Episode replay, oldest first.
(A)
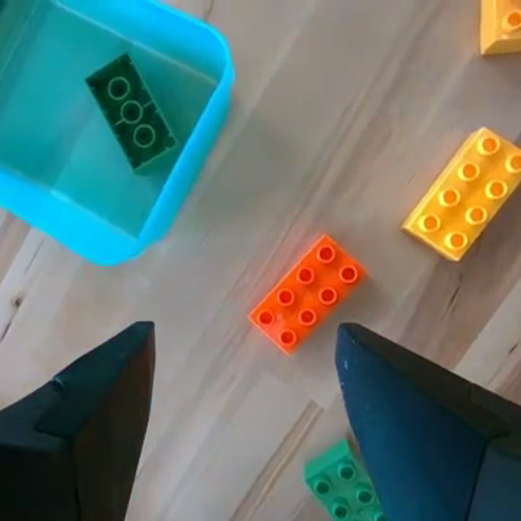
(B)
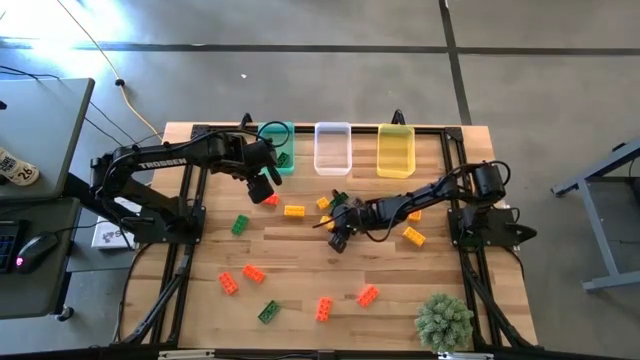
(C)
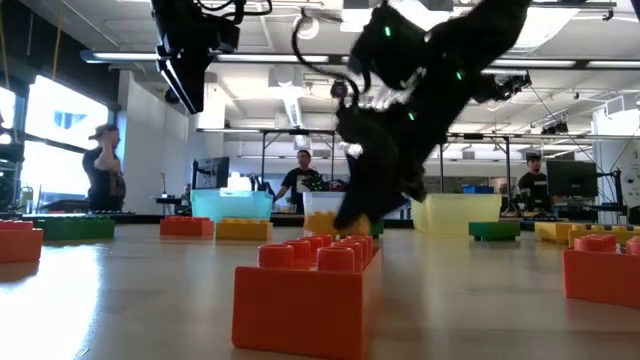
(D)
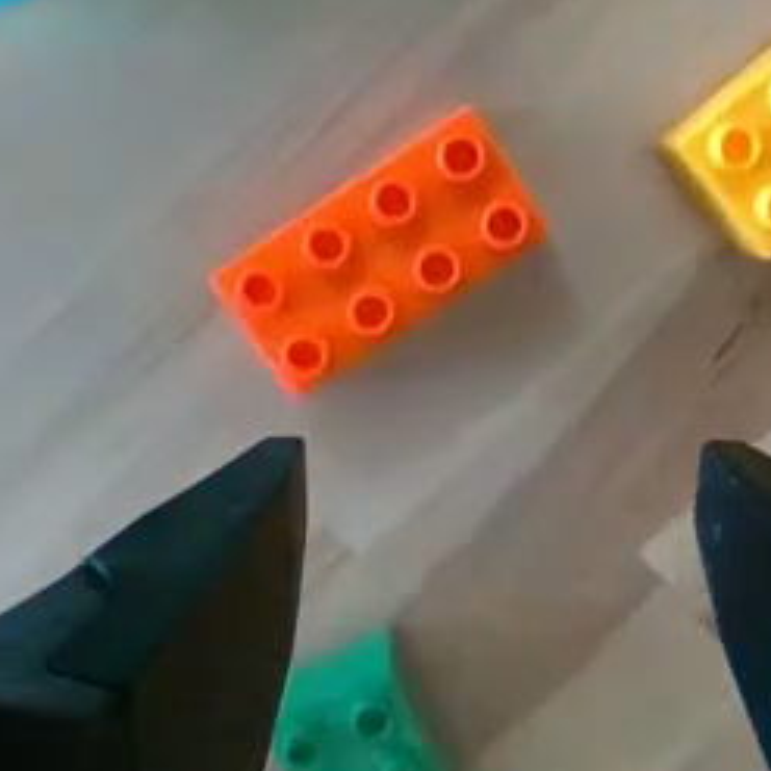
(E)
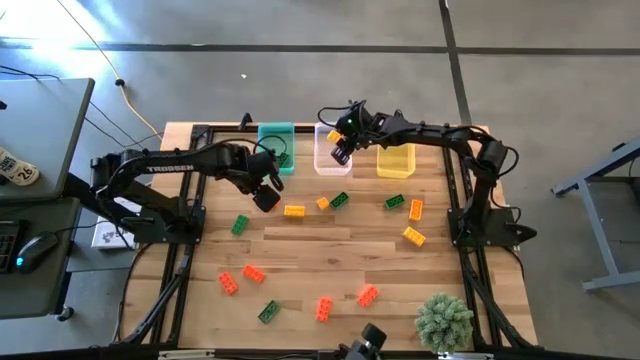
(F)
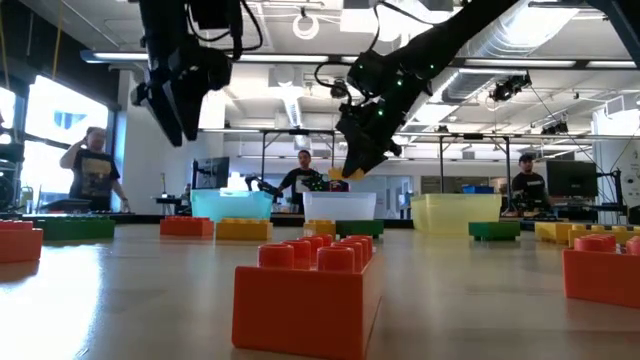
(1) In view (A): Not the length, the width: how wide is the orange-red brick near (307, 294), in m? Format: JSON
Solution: {"estimate_m": 0.03}
